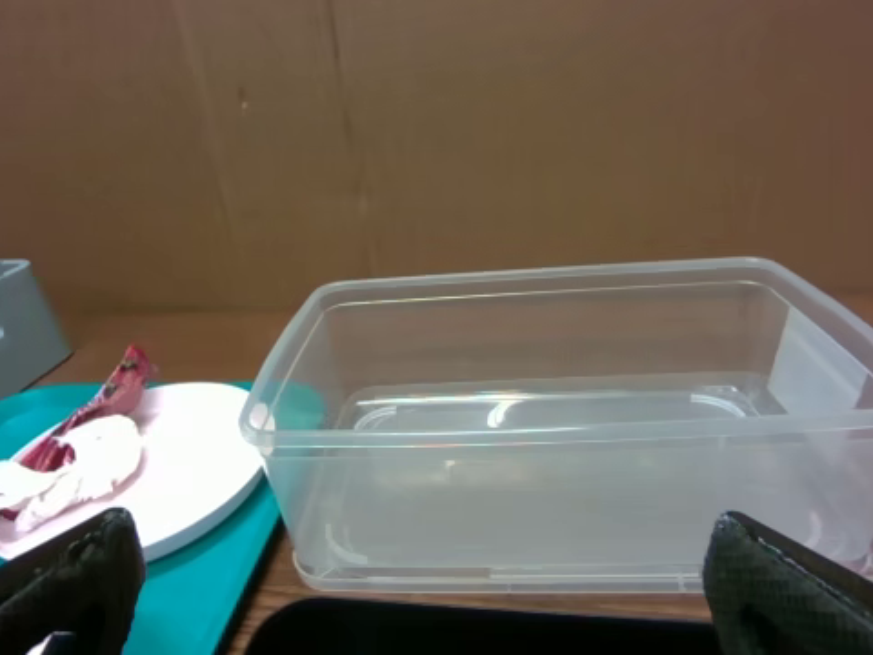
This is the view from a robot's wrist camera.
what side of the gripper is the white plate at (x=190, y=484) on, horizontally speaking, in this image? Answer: left
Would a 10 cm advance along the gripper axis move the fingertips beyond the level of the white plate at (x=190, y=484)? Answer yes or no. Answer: no
